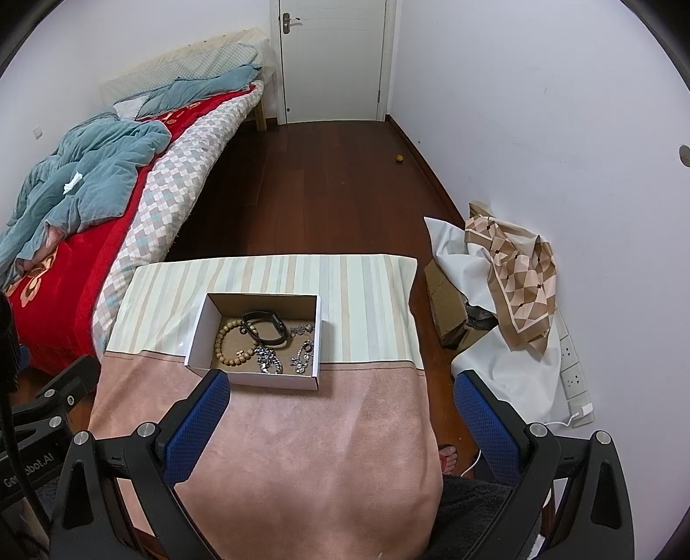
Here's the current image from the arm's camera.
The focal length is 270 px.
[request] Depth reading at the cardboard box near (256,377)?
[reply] Around 31.5 cm.
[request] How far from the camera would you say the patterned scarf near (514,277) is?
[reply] Around 68.7 cm.
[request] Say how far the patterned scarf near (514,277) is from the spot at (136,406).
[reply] Around 95.3 cm.
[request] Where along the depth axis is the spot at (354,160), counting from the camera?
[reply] Around 161.6 cm.
